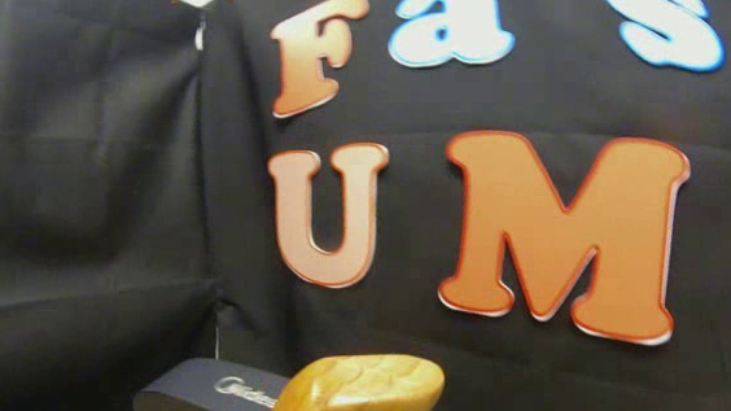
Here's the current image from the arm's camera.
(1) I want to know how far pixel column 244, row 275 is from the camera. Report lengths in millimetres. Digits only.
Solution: 912
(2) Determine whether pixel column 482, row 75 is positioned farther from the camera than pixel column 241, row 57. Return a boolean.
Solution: false
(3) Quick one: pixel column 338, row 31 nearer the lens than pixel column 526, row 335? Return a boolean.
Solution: false
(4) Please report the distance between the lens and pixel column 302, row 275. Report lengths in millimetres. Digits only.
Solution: 808
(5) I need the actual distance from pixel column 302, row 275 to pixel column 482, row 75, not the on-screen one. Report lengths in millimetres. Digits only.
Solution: 544
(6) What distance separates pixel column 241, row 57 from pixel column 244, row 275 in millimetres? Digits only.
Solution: 642
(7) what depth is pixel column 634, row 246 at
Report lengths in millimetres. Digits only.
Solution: 497
